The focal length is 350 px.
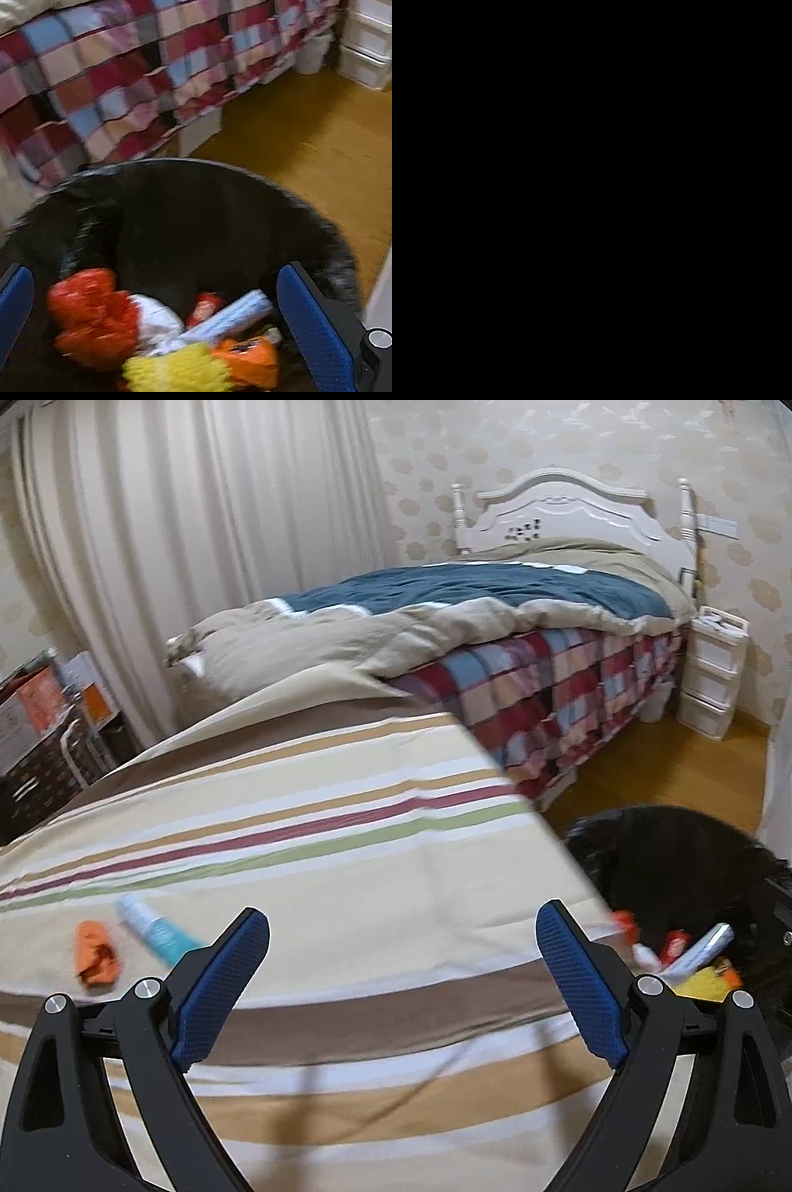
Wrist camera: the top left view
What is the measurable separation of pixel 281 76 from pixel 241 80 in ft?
2.264

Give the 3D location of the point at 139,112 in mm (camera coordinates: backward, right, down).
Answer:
(-698, -115, -170)

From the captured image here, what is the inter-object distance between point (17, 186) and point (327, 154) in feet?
3.621

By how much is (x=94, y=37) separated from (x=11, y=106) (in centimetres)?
18.5

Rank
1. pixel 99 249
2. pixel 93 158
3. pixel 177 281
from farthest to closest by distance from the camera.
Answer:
1. pixel 93 158
2. pixel 177 281
3. pixel 99 249

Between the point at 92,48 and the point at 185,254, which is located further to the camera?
the point at 92,48

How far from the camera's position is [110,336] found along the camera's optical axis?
0.817 feet

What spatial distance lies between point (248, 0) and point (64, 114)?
0.618 m

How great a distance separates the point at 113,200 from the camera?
307 mm

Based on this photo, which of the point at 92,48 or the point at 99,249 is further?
the point at 92,48

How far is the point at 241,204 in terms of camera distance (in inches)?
12.22

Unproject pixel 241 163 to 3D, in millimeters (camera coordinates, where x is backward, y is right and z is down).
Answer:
(-1160, 154, -107)

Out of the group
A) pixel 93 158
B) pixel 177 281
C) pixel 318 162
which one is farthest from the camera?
pixel 318 162

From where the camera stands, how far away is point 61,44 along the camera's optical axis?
48.7 cm

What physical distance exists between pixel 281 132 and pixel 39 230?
1.136 m

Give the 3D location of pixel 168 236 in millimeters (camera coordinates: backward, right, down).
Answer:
(-328, -25, 39)

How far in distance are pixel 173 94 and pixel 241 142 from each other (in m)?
0.521

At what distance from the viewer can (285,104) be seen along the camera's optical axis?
1412 millimetres

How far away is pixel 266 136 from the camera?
1.261m

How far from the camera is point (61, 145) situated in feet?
1.871

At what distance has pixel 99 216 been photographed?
1.000 feet

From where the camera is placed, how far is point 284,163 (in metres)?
1.170

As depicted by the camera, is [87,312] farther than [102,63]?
No
